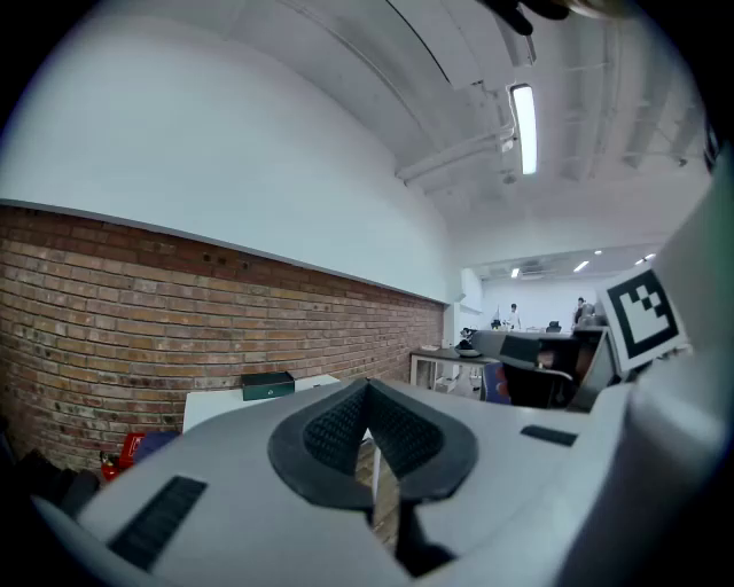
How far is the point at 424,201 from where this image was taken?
2544 millimetres

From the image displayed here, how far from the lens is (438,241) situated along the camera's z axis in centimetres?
278.4

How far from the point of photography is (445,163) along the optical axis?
5.392 ft

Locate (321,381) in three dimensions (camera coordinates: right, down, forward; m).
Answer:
(-0.275, 0.534, 0.967)

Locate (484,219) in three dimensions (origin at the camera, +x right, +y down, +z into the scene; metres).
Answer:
(2.302, -1.451, 2.882)

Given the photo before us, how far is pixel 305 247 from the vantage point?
92.8cm

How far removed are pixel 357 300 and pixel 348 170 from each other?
1092mm

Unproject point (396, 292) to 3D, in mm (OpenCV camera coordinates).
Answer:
(311, -3, 1840)

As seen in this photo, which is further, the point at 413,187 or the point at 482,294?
the point at 482,294

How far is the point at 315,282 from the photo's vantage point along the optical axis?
1.118 m

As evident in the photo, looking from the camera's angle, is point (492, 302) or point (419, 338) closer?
point (419, 338)

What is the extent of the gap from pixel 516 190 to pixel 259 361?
162.58 inches

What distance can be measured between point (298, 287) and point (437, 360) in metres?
1.606

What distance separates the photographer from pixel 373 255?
4.536 ft

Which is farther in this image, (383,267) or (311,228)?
(383,267)

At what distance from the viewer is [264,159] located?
74.4cm

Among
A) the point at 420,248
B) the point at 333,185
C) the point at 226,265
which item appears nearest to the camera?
the point at 226,265

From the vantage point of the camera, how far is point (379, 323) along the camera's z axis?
157.8cm

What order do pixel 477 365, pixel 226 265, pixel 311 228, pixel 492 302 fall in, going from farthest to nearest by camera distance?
pixel 492 302
pixel 477 365
pixel 311 228
pixel 226 265

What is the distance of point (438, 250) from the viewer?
2709mm

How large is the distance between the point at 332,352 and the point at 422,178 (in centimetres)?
225.5

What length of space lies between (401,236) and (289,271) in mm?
1248

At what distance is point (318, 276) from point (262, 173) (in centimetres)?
70.6
